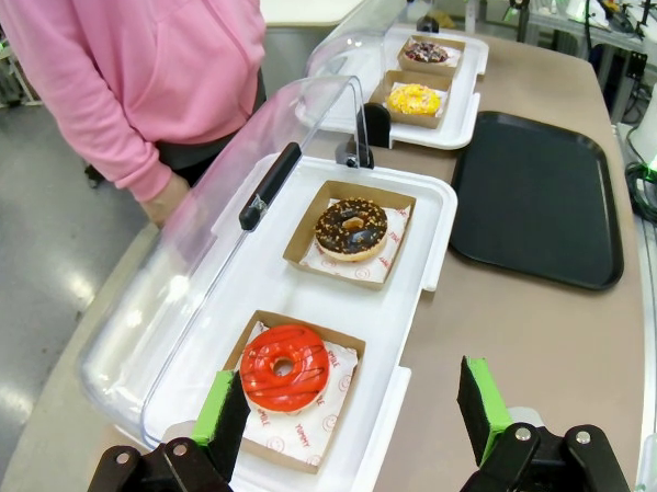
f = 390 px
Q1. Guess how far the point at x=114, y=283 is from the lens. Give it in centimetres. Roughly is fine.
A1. ~159 centimetres

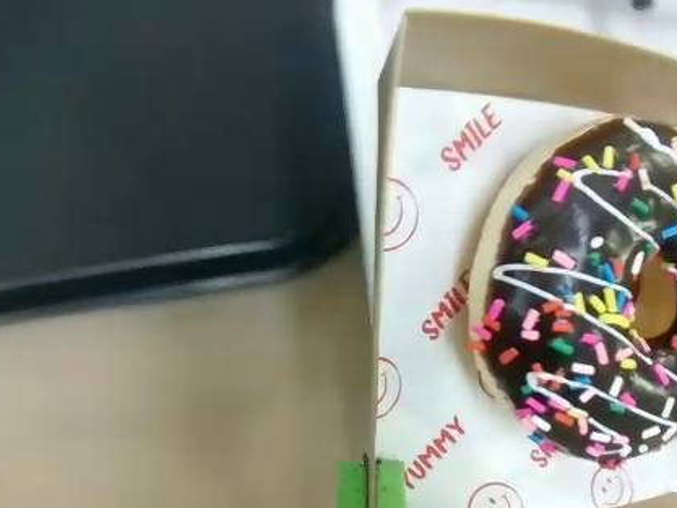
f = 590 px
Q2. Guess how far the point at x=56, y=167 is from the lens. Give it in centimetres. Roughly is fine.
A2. ~23 centimetres

